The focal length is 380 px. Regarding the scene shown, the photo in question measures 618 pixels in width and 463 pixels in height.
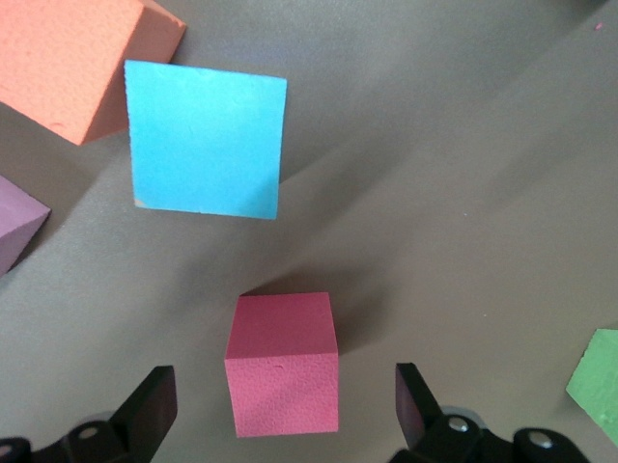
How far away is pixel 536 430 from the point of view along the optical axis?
0.099 m

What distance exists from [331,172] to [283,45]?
0.071 meters

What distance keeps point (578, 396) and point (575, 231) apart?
13.3 centimetres

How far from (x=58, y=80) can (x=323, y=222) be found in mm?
145

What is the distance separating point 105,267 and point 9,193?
0.213 feet

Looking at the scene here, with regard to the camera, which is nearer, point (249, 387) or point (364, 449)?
point (249, 387)

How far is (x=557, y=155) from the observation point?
21.6 cm

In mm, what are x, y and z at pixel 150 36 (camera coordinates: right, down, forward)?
(-65, -80, 150)

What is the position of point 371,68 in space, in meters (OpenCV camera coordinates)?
(0.031, -0.086, 0.195)

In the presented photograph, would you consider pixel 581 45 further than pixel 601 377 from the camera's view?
No

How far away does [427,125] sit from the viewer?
0.208 m

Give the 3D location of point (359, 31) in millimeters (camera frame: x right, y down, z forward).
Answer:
(24, -102, 188)

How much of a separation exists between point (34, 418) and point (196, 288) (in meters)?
0.175

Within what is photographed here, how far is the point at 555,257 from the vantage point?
0.243 m

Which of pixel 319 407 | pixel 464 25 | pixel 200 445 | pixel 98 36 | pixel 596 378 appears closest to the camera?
pixel 98 36

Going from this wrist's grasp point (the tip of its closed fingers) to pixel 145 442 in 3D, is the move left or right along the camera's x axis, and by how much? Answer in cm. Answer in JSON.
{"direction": "left", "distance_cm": 4.3}

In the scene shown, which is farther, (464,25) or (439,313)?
(439,313)

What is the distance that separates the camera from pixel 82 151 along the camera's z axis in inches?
8.14

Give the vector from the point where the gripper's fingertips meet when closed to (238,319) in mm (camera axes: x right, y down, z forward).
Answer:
(-34, -7, 62)

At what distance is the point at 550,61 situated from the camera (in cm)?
19.6

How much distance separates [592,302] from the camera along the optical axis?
25.8 centimetres

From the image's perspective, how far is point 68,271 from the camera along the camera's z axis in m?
0.235

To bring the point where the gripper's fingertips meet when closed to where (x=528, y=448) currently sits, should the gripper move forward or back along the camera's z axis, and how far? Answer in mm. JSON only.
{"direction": "back", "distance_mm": 71}

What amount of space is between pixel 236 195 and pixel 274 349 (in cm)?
8.9

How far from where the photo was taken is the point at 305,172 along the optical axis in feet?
0.707

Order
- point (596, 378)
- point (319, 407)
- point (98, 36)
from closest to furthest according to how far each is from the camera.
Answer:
point (98, 36) → point (319, 407) → point (596, 378)

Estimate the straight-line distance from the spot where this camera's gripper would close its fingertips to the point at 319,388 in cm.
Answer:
5.0
